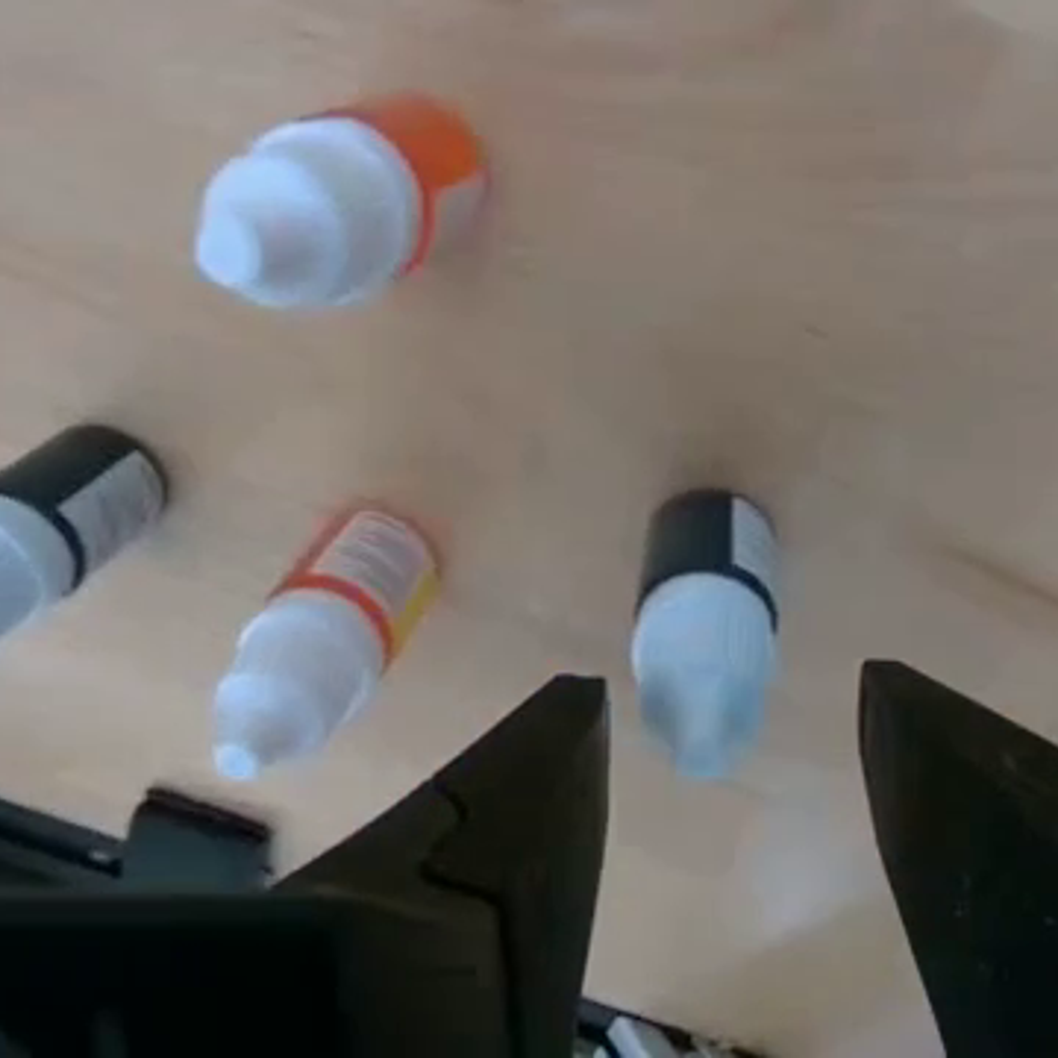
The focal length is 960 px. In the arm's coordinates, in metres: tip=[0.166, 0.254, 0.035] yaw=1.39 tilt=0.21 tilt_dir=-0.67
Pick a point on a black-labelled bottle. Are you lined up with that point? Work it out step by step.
Black-labelled bottle: at (706, 615)
Where the gripper would land: (736, 695)
Error right in the image ~ -0.004 m
Error up in the image ~ 0.008 m
Image right, in the arm's axes = (cos(yaw), sin(yaw)) = (cos(1.39), sin(1.39)) = (0.180, 0.984)
Image up, in the arm's axes = (-sin(yaw), cos(yaw)) = (-0.984, 0.180)
Move = error right * image right + error up * image up = -0.004 * (0.180, 0.984) + 0.008 * (-0.984, 0.180) = (-0.009, -0.002) m
Target = tip + move = (0.166, 0.254) + (-0.009, -0.002) = (0.157, 0.252) m
Length of the move = sqrt((-0.009)**2 + (-0.002)**2) = 0.009 m
Lined up (within 0.02 m)? 0.009 < 0.02, so yes
